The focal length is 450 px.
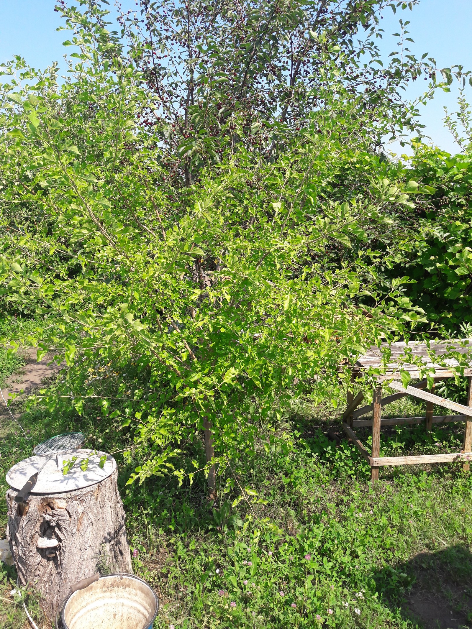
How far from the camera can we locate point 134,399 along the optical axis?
2.54 m

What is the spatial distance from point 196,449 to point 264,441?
1.94 ft

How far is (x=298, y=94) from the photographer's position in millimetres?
3447

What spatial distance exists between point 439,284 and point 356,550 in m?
2.90

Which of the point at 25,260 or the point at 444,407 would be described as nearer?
the point at 25,260

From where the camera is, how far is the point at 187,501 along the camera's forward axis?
3.27 meters

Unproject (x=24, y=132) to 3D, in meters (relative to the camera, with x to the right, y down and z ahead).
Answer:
(-1.02, -0.87, 2.14)

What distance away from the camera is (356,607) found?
2.47 m

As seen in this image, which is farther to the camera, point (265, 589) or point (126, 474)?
point (126, 474)

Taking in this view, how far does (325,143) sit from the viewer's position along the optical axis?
231cm

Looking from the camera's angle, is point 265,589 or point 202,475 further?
point 202,475

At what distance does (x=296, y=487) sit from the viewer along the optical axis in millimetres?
3303

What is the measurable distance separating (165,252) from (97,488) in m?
1.40

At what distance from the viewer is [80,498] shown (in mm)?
2426

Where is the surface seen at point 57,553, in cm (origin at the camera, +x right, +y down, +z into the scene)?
(-98, 131, 245)

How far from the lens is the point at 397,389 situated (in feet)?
11.8

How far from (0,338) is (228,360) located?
109 cm

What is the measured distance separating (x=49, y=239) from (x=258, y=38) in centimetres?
210

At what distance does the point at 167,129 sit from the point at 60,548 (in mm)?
2796

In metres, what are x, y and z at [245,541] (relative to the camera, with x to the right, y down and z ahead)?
(0.06, 1.48, 2.91)

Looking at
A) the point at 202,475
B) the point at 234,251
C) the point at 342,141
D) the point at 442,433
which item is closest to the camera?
the point at 234,251

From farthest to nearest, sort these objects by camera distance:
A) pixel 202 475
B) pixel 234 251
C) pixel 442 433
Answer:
pixel 442 433
pixel 202 475
pixel 234 251

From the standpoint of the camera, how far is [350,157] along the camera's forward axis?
248 centimetres
